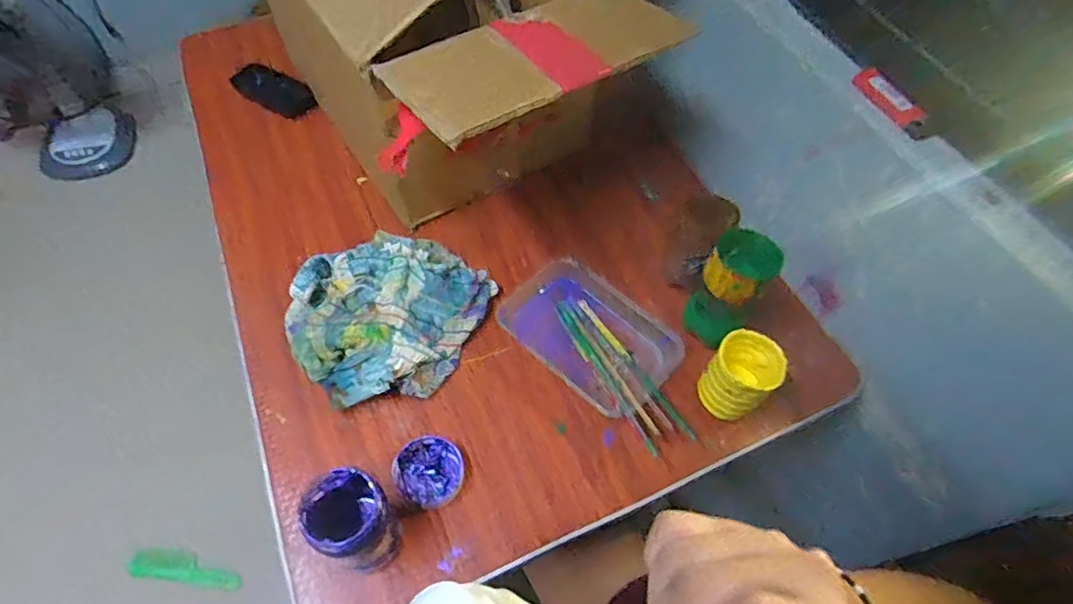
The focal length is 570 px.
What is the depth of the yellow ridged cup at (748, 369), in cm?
52.0
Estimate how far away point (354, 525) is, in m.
0.403
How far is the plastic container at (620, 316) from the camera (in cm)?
56.6
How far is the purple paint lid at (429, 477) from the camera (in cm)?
49.8
